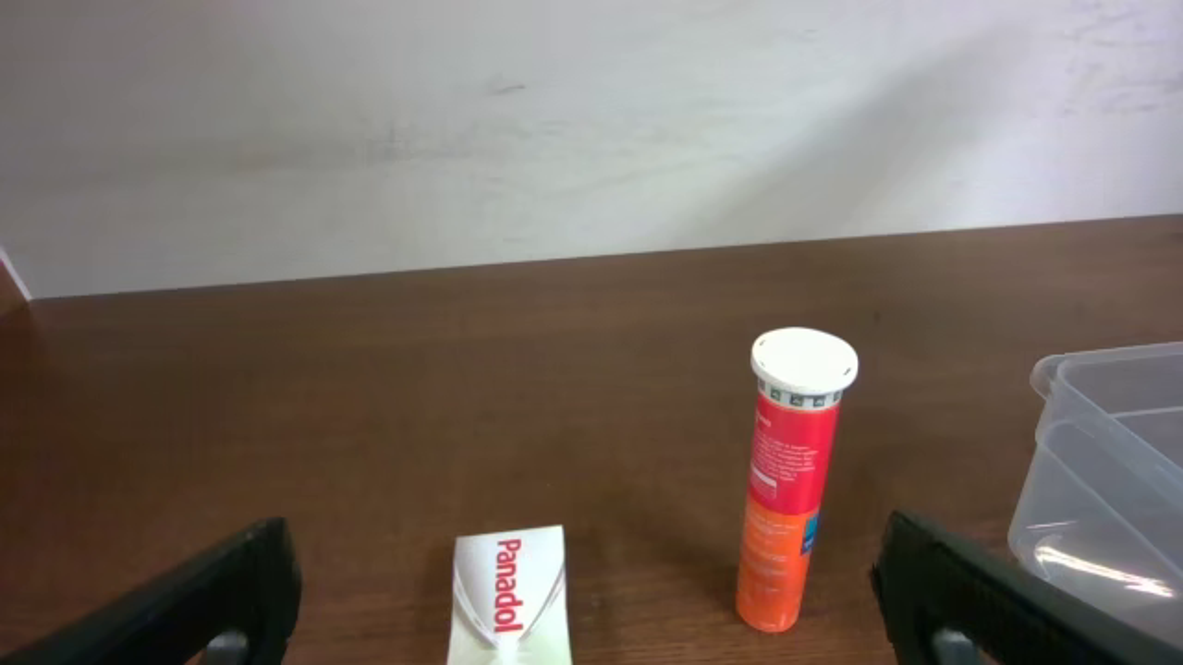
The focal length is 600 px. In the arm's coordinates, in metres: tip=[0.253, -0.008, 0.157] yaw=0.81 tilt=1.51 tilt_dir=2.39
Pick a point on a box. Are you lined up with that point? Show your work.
Box: pixel (507, 564)
Going straight down, the gripper lands: below the picture
Error right in the picture ~ -0.044 m
Error up in the picture ~ 0.111 m
Picture right, in the arm's axes = (cos(yaw), sin(yaw)) = (cos(0.81), sin(0.81)) = (0.689, 0.724)
Picture up, in the arm's axes = (-sin(yaw), cos(yaw)) = (-0.724, 0.689)
Move = error right * picture right + error up * picture up = -0.044 * (0.689, 0.724) + 0.111 * (-0.724, 0.689) = (-0.111, 0.045) m
Goal = tip + move = (0.253, -0.008) + (-0.111, 0.045) = (0.142, 0.037) m
Distance to move = sqrt((-0.111)**2 + 0.045**2) = 0.120 m
Lined up (within 0.02 m)? 0.120 >= 0.02, so no
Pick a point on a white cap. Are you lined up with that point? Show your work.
White cap: pixel (803, 359)
Going straight down, the gripper lands: below the picture
Error right in the picture ~ 0.069 m
Error up in the picture ~ 0.104 m
Picture right, in the arm's axes = (cos(yaw), sin(yaw)) = (cos(0.81), sin(0.81)) = (0.689, 0.724)
Picture up, in the arm's axes = (-sin(yaw), cos(yaw)) = (-0.724, 0.689)
Move = error right * picture right + error up * picture up = 0.069 * (0.689, 0.724) + 0.104 * (-0.724, 0.689) = (-0.028, 0.122) m
Goal = tip + move = (0.253, -0.008) + (-0.028, 0.122) = (0.225, 0.114) m
Distance to move = sqrt((-0.028)**2 + 0.122**2) = 0.125 m
Lined up (within 0.02 m)? 0.125 >= 0.02, so no
